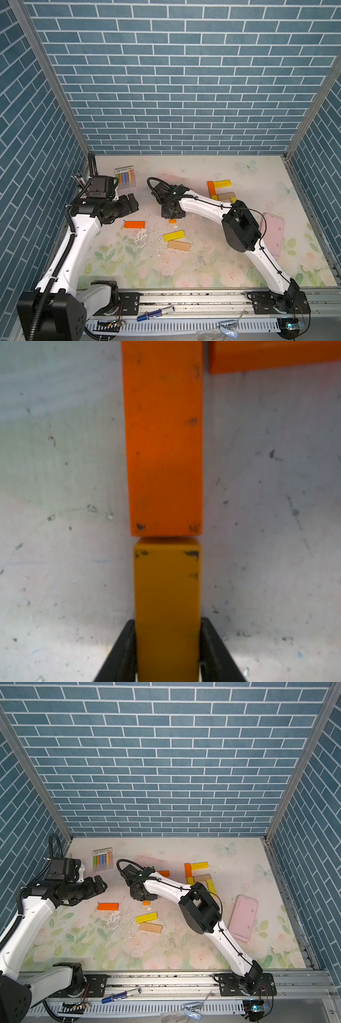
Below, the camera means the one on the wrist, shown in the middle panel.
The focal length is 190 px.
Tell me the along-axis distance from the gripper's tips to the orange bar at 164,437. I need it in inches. 0.5 in
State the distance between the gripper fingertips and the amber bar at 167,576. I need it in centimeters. 3.3 cm
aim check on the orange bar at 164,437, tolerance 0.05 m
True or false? False
